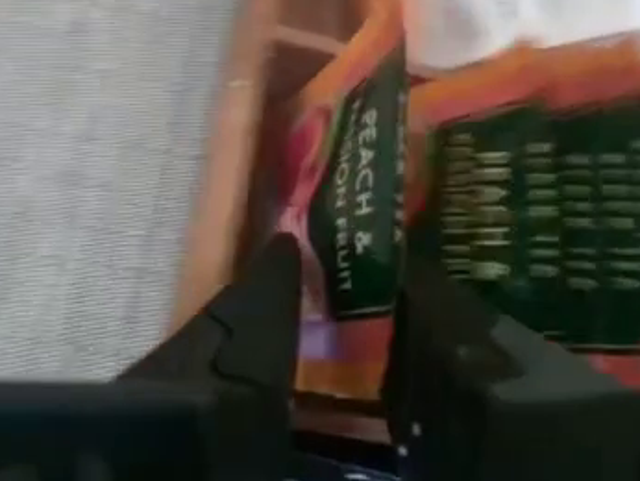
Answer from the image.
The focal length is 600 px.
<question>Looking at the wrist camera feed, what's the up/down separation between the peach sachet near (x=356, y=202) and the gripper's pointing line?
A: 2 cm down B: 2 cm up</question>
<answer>B</answer>
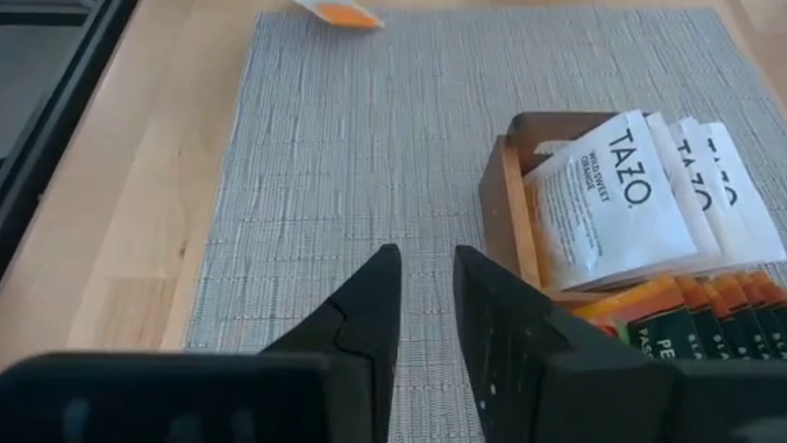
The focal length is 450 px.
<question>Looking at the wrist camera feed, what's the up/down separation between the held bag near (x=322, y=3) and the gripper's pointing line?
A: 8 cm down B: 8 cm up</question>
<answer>B</answer>
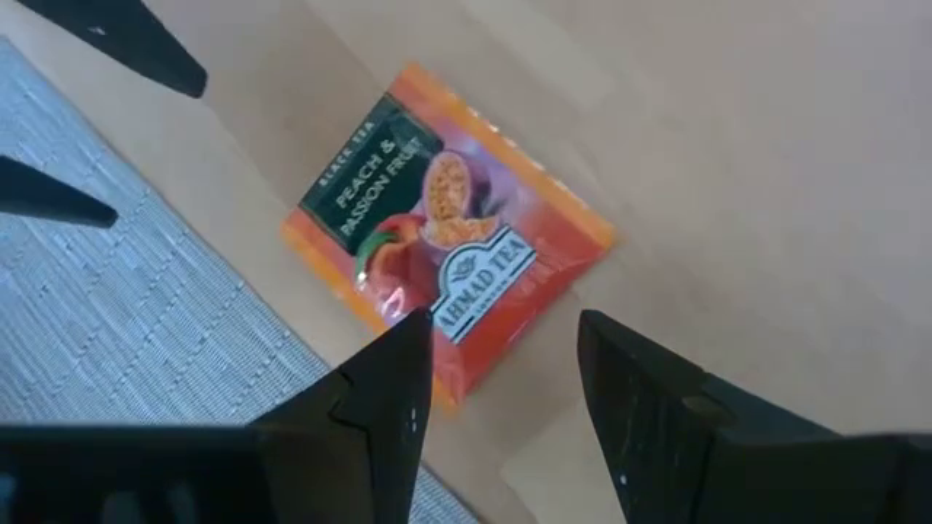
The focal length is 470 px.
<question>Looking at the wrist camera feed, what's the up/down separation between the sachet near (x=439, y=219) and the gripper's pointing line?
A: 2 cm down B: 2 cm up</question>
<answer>B</answer>
